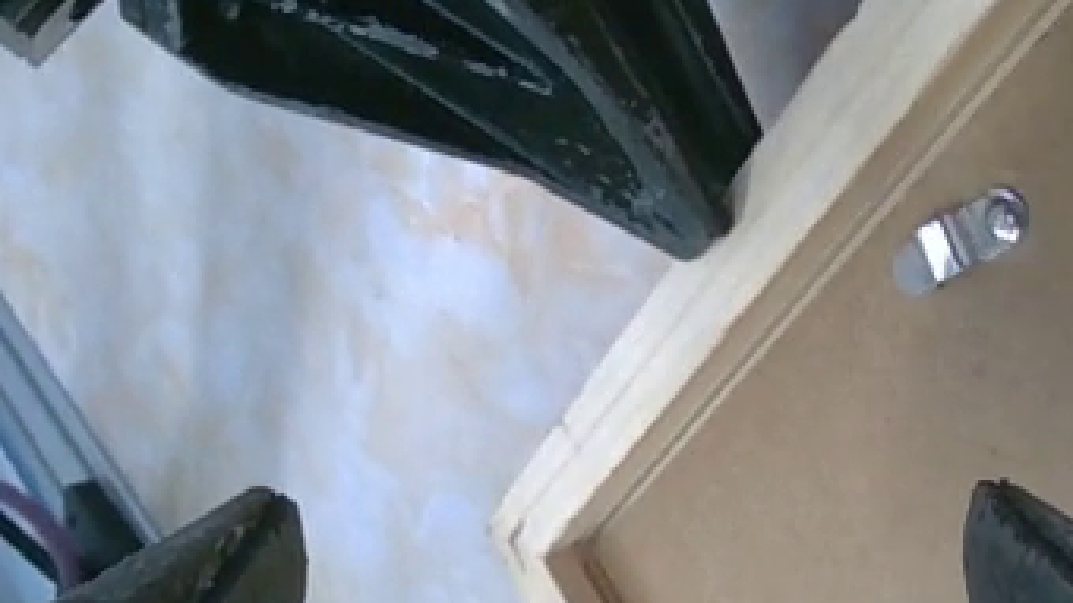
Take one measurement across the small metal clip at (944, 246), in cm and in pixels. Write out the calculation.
Real size ≈ 2.0 cm
Opposite edges: (894, 272), (1027, 206)
Size in pixels = √((1027 - 894)² + (272 - 206)²) = 148 px
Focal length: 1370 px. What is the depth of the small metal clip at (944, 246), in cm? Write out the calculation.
Distance from the camera = focal length · real size / size in pixels = 1370 · 2.0 / 148 = 18.5 cm
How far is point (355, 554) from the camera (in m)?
0.355
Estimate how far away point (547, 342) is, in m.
0.272
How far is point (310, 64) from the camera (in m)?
0.186
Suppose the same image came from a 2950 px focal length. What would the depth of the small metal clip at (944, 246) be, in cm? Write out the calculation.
Distance from the camera = focal length · real size / size in pixels = 2950 · 2.0 / 148 = 39.9 cm
